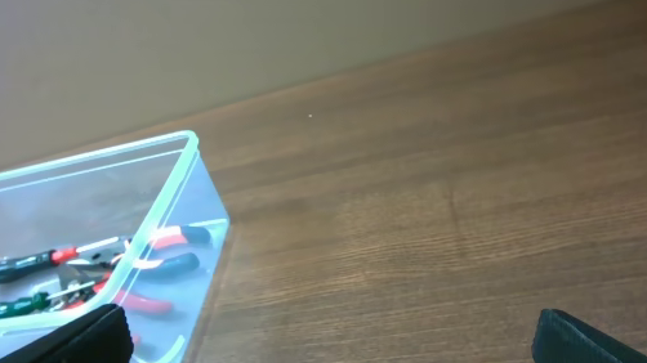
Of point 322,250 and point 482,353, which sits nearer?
point 482,353

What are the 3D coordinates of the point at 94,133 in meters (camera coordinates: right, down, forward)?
(-0.368, -0.078, 0.677)

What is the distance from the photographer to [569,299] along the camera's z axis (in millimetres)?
252

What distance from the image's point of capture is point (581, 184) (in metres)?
0.32

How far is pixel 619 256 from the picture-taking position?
0.862 ft

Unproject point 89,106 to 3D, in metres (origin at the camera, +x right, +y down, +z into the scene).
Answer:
(-0.361, -0.117, 0.648)

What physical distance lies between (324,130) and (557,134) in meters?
0.24

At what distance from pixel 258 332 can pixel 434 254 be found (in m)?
0.14

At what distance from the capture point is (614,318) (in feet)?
0.77

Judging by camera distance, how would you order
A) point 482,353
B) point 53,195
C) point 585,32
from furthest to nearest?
1. point 585,32
2. point 53,195
3. point 482,353

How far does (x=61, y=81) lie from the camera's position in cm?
62.2

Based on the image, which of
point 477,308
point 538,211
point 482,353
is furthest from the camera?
point 538,211

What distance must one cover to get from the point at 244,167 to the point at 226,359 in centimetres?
23.6

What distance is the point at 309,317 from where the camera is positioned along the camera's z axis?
29.8 cm

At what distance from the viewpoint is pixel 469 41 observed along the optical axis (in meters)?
0.57

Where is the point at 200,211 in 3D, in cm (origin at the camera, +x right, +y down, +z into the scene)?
(-10.8, 2.7, 37.1)

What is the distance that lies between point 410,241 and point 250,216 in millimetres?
162

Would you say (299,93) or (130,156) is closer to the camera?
(130,156)

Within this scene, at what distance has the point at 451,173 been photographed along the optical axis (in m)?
0.37

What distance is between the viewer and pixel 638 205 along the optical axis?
28.8cm

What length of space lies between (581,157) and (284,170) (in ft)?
0.92

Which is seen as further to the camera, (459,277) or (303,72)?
(303,72)

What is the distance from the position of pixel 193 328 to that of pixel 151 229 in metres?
0.09
